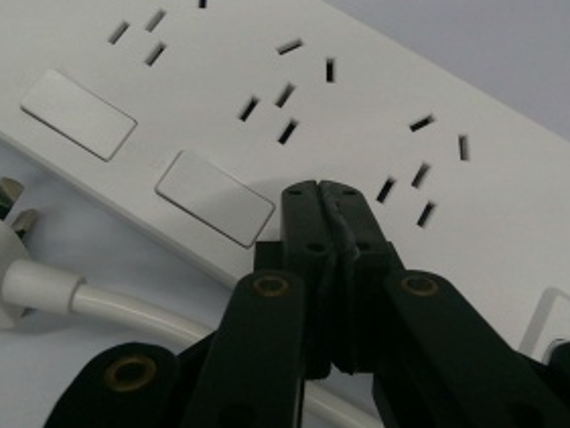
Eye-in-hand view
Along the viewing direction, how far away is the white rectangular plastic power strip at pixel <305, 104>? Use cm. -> The z-distance from the camera to the white rectangular plastic power strip at pixel <305, 104> is 12.3cm.
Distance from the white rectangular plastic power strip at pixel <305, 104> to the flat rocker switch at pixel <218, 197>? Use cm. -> Measured point to point, the flat rocker switch at pixel <218, 197> and the white rectangular plastic power strip at pixel <305, 104> are 3.6cm apart.
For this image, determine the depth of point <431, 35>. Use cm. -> Seen from the camera, point <431, 35> lies at a depth of 15.9cm.
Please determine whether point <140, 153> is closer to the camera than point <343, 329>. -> no
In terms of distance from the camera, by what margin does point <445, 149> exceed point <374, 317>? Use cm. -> The depth of point <445, 149> exceeds that of point <374, 317> by 4.2cm.
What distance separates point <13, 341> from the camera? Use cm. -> Point <13, 341> sits 12.7cm from the camera.
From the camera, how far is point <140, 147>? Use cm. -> Measured from the camera, point <140, 147> is 11.7cm away.
